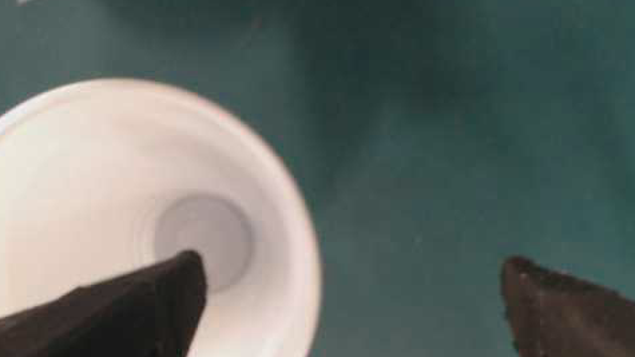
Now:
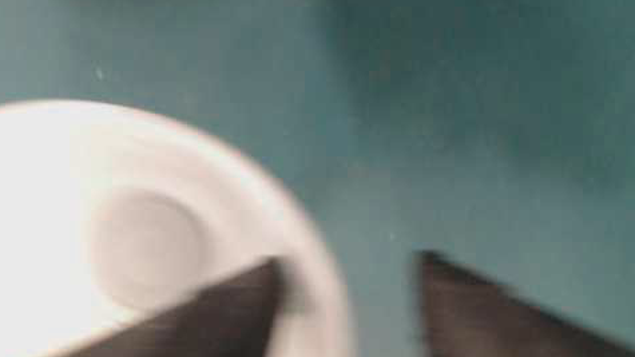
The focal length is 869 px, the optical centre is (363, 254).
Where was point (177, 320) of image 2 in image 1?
on the gripper
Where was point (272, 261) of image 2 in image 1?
on the gripper
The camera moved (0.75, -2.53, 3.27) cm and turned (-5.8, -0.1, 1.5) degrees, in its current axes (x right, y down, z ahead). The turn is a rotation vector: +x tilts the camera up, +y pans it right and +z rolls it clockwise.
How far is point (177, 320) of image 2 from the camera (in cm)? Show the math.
Same point in image 1: it moves with the camera, so can't triangulate
Depth: about 11.3 cm
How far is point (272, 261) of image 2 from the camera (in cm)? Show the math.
Same point in image 1: it moves with the camera, so can't triangulate
Depth: about 14.5 cm
